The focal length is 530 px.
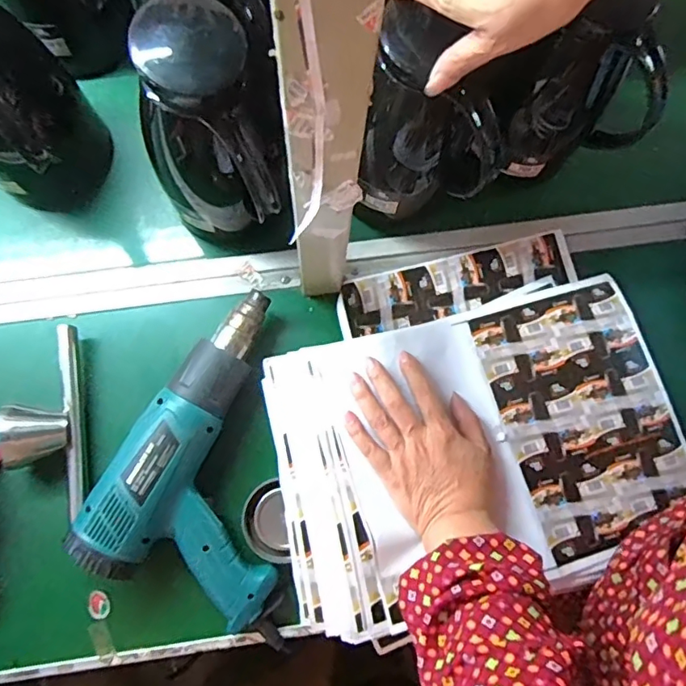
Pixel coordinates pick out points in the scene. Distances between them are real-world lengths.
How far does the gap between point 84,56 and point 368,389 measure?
0.471 meters

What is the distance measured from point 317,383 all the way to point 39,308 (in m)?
0.307

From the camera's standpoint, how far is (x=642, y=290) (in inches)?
23.27

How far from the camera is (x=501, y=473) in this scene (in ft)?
1.680

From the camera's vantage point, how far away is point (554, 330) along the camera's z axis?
1.791ft

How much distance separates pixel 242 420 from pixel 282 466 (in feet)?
0.187

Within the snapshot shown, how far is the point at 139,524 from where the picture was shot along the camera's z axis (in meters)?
0.453

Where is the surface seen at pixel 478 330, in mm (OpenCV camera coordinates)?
(137, -12, 543)

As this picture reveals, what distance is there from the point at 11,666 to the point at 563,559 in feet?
1.704

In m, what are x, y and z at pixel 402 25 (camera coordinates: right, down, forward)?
(0.045, -0.240, 0.401)

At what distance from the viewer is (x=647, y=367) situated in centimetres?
54.2

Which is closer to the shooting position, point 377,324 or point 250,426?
point 250,426

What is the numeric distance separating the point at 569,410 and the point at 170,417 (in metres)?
0.379

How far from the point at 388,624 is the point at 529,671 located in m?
0.202

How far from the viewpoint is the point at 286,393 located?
0.503 metres

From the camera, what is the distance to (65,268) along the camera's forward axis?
55.8cm

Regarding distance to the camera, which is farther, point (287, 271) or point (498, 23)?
point (287, 271)

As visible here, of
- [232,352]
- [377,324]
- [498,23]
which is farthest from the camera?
[377,324]

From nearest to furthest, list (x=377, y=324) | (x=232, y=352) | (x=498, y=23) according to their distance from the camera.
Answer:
(x=498, y=23) → (x=232, y=352) → (x=377, y=324)

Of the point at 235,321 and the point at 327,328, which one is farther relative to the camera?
the point at 327,328

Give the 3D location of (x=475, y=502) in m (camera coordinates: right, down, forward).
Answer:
(0.114, 0.138, 0.466)

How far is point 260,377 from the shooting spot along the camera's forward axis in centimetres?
51.3

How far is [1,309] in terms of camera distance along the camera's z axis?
548 millimetres
